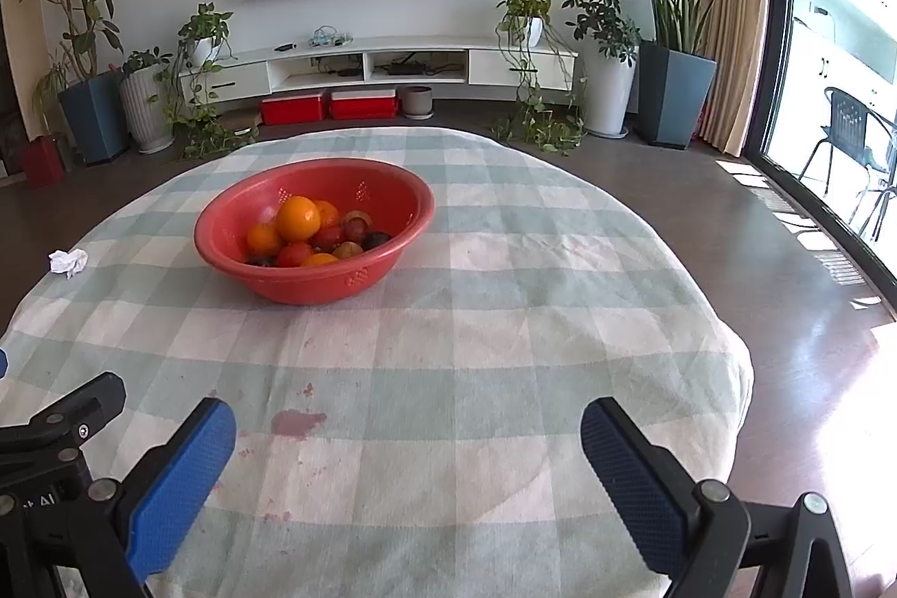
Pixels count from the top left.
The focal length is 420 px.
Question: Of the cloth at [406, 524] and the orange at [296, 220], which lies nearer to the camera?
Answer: the cloth

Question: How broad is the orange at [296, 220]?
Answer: ~0.039 meters

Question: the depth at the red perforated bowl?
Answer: ~0.381 meters

